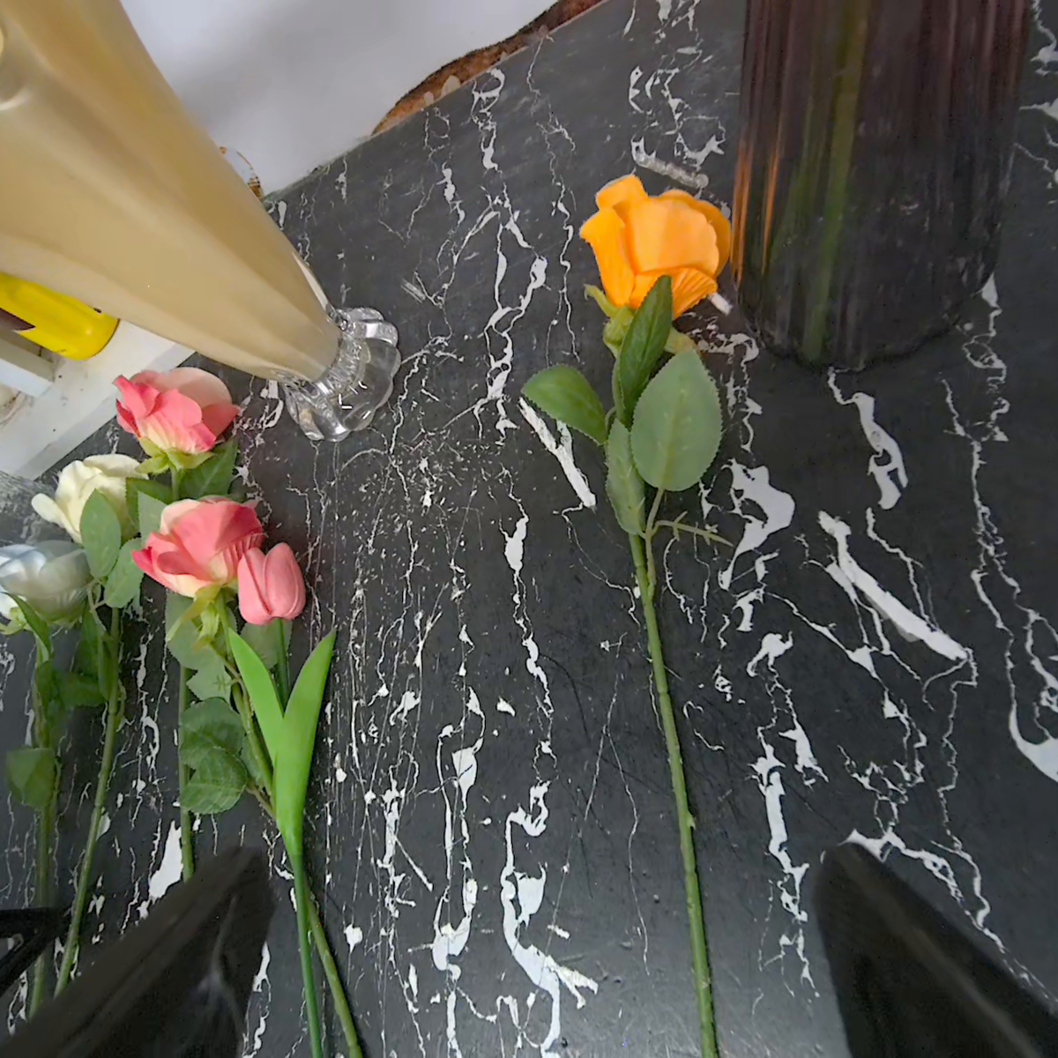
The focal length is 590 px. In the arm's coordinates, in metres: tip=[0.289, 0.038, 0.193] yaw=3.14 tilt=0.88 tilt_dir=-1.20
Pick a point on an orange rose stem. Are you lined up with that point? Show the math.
Orange rose stem: at (642, 567)
Going straight down, the gripper lands at: (721, 805)
Offset right in the image ≈ -0.026 m
Offset up in the image ≈ 0.098 m
Image right, in the arm's axes = (cos(yaw), sin(yaw)) = (cos(3.14), sin(3.14)) = (-1.000, 0.002)
Image up, in the arm's axes = (-sin(yaw), cos(yaw)) = (-0.002, -1.000)
Move = offset right × image right + offset up × image up = -0.026 × (-1.000, 0.002) + 0.098 × (-0.002, -1.000) = (0.026, -0.098) m
Target = tip + move = (0.289, 0.038) + (0.026, -0.098) = (0.315, -0.060) m
Length of the move = √(0.026² + (-0.098)²) = 0.101 m
Lined up (within 0.02 m)? 0.101 ≥ 0.02, so no
